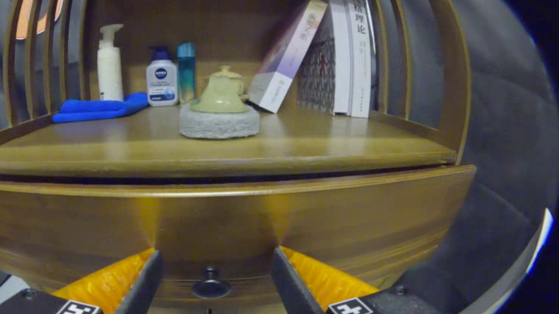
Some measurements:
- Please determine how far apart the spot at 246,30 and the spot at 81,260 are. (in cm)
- 51.1 centimeters
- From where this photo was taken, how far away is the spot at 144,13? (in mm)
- 345 millimeters
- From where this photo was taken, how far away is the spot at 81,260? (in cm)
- 10.8 centimeters
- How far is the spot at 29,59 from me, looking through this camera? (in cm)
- 15.8 centimeters
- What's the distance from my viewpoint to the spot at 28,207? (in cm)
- 8.3 centimeters
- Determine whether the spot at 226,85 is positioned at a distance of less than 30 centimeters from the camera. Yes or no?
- Yes
